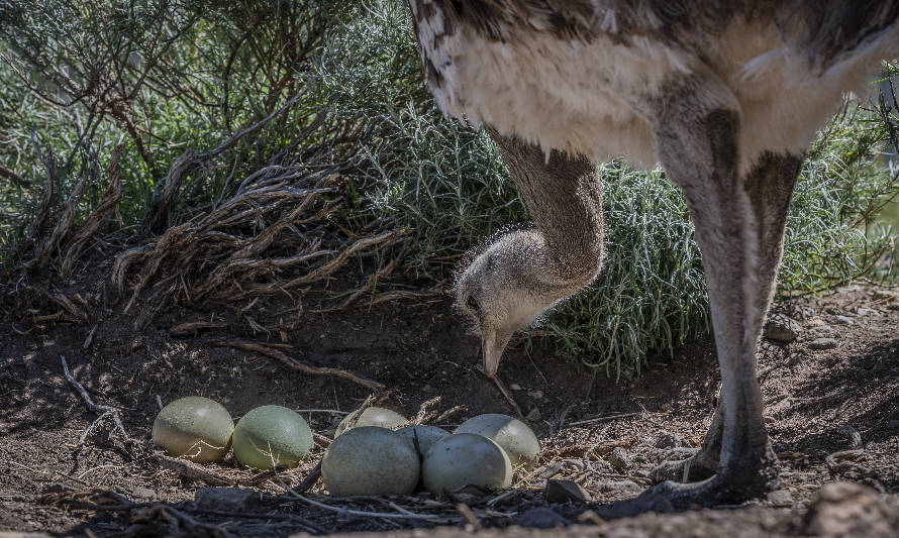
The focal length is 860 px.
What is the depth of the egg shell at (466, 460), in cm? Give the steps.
Opposite edges: (421, 466), (510, 459)
Physical size ≈ 30.4 cm
Apparent size = √((510 − 421)² + (466 − 459)²) = 89 px
Distance from the camera = focal length × physical size ÷ apparent size = 860 × 30.4 ÷ 89 = 293.8 cm
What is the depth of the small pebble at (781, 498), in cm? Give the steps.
Opposite edges: (766, 498), (792, 498)
Physical size ≈ 8.1 cm
Apparent size = 792 − 766 = 26 px
Distance from the camera = focal length × physical size ÷ apparent size = 860 × 8.1 ÷ 26 = 267.9 cm
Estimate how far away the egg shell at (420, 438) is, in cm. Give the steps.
Opposite edges: (395, 432), (449, 432)
Physical size ≈ 20.1 cm
Apparent size = 449 − 395 = 54 px
Distance from the camera = focal length × physical size ÷ apparent size = 860 × 20.1 ÷ 54 = 320.1 cm
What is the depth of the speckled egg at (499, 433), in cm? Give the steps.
Opposite edges: (462, 422), (535, 464)
Physical size ≈ 32.7 cm
Apparent size = √((535 − 462)² + (464 − 422)²) = 84 px
Distance from the camera = focal length × physical size ÷ apparent size = 860 × 32.7 ÷ 84 = 334.8 cm
